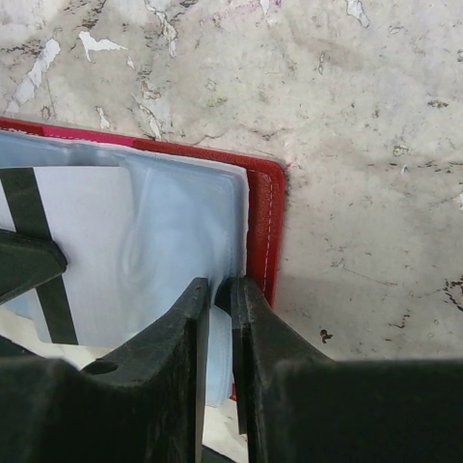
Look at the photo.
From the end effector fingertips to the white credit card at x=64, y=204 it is 7 centimeters.
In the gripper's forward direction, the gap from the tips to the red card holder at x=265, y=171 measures 2 centimeters.
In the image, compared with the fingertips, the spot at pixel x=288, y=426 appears lower.
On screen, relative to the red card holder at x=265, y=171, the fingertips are lower.
